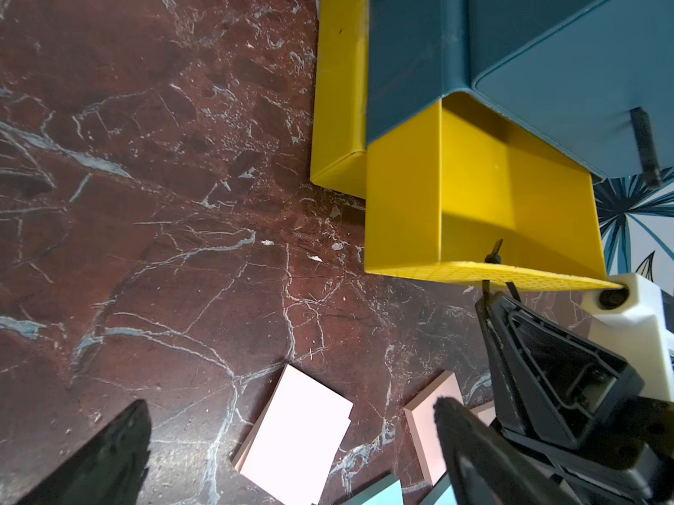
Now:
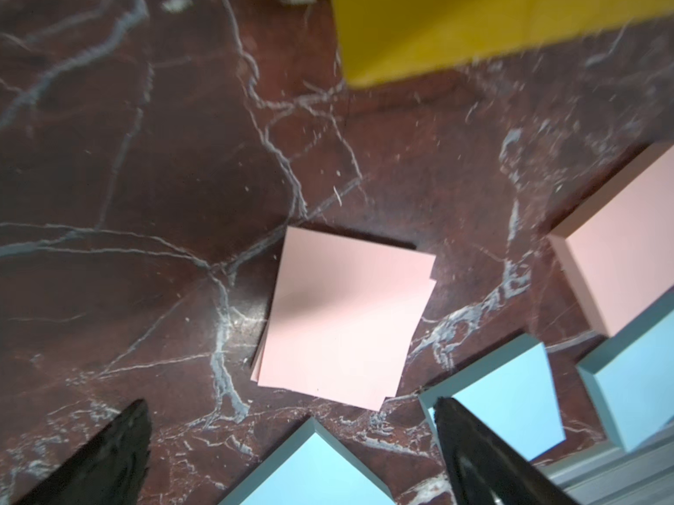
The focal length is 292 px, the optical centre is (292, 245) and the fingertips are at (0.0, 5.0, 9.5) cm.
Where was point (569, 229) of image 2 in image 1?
[413, 407]
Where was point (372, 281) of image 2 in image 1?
[319, 411]
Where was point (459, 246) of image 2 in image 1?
[363, 402]
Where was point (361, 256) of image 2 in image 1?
[318, 394]
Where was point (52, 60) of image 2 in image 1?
[204, 244]
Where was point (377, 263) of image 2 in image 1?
[325, 400]
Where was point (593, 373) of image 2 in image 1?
out of view
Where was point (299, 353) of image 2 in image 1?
[270, 453]
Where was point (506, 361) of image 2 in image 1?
[379, 493]
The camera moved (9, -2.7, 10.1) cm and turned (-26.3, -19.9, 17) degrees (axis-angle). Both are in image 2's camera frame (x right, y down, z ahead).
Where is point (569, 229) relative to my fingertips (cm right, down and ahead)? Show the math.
Match in image 1: (413, 407)
Lens distortion: small, but non-square pixels can throw off triangulation
Depth by eye: about 16.1 cm
Right of the camera = (x - centre x) * depth / focal length = (569 - 292) * 16.1 / 292 = 15.3 cm
Down from the camera = (y - centre y) * depth / focal length = (229 - 245) * 16.1 / 292 = -0.9 cm
Offset = (right, down, depth) - fingertips = (15.3, -0.9, 16.1) - (0.0, 5.0, 9.5) = (15.3, -5.9, 6.6) cm
Between the fingers? no
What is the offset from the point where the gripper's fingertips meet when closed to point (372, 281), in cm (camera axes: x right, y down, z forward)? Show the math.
Match in image 1: (319, 411)
Lens distortion: small
Corrected for the turn = (319, 411) rotated by (26.3, 19.9, -17) degrees = (447, 242)
Disparity in x = 447 - 372 = 75 px
Pixels from centre = 447 - 292 = 155 px
Depth = (focal length * move right - pixels from centre * move ahead) / disparity = (292 * 9 - 155 * 10.1) / 75 = (2628 - 1565.5) / 75 = 1062.5 / 75 = 14.2 cm
Right of the camera = (x - centre x) * depth / focal length = (372 - 292) * 14.2 / 292 = 3.9 cm
Down from the camera = (y - centre y) * depth / focal length = (281 - 245) * 14.2 / 292 = 1.8 cm
Offset = (right, down, depth) - fingertips = (3.9, 1.8, 14.2) - (0.0, 5.0, 9.5) = (3.9, -3.2, 4.7) cm
Between the fingers? no
